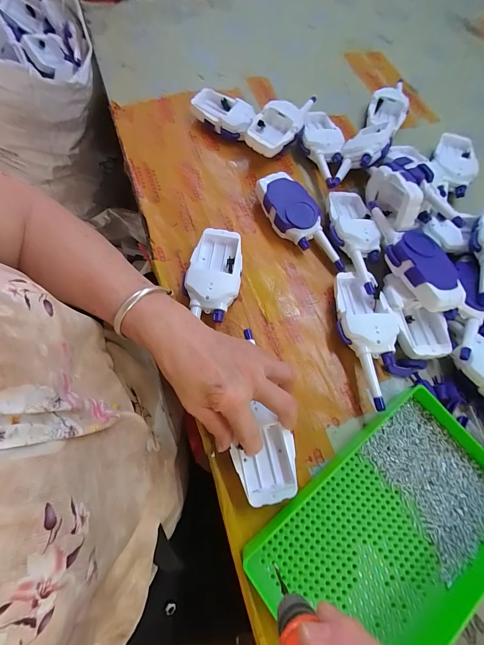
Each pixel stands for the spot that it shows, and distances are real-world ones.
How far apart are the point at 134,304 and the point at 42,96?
48.9 centimetres

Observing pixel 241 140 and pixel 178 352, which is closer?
pixel 178 352

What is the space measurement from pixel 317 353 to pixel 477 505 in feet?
0.686

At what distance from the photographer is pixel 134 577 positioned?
0.253 metres

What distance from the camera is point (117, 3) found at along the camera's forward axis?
559mm

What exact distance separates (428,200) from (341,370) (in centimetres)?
25.1

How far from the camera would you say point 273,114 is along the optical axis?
0.433m

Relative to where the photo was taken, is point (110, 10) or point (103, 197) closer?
point (110, 10)

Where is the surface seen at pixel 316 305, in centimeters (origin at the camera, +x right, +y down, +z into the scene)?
(9.7, -2.2, 37.0)

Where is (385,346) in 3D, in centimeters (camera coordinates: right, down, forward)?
(16.0, 2.7, 31.8)

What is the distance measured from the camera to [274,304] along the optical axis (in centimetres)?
36.6

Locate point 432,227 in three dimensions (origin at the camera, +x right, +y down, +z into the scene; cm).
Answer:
(26.0, -13.0, 38.8)

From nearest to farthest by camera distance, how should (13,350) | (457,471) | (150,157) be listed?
1. (13,350)
2. (457,471)
3. (150,157)

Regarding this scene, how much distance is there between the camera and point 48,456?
0.179 metres

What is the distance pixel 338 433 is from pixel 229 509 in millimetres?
138

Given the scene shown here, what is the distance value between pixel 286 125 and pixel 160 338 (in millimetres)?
392

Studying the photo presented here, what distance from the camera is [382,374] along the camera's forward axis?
344 millimetres

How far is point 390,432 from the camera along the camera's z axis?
299 mm

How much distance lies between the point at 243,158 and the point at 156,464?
453mm

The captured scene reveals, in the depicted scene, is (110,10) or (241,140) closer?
(241,140)

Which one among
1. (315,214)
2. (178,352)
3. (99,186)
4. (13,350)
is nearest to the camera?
(13,350)

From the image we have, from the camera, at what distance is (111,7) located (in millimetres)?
556

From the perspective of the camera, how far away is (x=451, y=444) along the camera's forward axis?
0.298m
